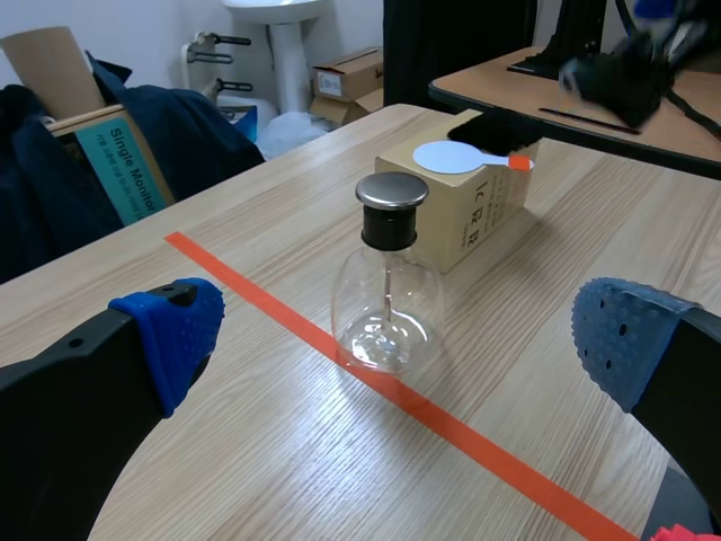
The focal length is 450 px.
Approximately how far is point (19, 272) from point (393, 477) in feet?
1.70

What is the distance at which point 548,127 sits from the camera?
0.75 m

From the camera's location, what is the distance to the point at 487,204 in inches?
18.12

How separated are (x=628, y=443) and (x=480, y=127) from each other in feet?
1.07

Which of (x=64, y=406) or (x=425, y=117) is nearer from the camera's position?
(x=64, y=406)

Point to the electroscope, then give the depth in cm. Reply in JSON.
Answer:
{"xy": [386, 287], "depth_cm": 32.8}

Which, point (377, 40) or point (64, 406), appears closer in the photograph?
point (64, 406)

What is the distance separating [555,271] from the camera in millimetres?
459

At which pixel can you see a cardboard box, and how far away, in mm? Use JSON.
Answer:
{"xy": [479, 214], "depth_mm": 457}

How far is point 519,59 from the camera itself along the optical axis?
1.02 meters

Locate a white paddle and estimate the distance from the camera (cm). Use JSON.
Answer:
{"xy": [448, 158], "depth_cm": 42.5}

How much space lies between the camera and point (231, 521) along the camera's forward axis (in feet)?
0.93

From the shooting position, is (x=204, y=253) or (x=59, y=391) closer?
(x=59, y=391)

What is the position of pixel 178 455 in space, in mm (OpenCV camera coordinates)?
(-135, 128, 319)

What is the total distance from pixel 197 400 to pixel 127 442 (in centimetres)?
28.8

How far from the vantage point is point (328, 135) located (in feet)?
2.40

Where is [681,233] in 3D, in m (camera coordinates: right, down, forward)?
(0.359, -0.052, 0.498)

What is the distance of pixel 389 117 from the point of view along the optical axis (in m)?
0.78

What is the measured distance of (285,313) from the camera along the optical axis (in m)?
0.42

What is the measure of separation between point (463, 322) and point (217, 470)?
0.780ft
